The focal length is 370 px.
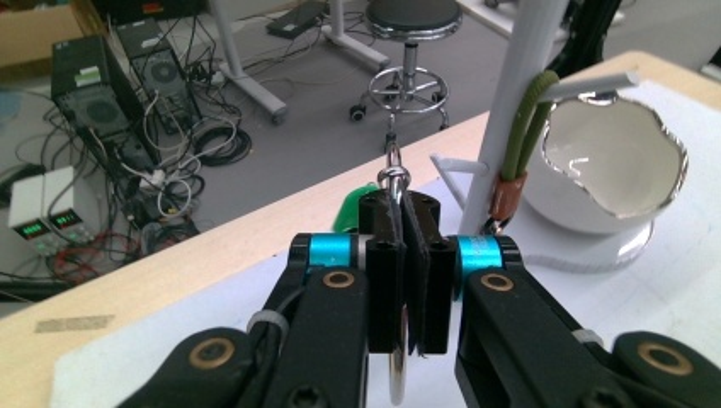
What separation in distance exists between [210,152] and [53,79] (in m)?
0.512

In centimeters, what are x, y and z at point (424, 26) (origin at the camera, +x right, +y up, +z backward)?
(19.2, 53.7, -111.1)

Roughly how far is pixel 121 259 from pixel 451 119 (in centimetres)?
132.3

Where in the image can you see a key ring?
(395,181)

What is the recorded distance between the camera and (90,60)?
1.228 meters

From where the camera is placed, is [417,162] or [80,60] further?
[80,60]

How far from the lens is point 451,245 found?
82mm

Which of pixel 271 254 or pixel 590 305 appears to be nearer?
pixel 590 305

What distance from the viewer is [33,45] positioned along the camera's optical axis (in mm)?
1714

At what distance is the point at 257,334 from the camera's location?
0.209 ft

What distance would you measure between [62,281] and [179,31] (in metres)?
1.618

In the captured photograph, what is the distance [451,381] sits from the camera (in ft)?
0.921

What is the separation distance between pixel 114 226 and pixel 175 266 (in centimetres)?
106.7

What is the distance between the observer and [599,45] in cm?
126.5

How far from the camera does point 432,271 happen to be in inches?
3.17

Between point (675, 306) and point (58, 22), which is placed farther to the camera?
point (58, 22)

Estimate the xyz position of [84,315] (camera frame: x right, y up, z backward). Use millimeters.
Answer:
(-259, -104, -343)

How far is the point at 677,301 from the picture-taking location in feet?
1.041
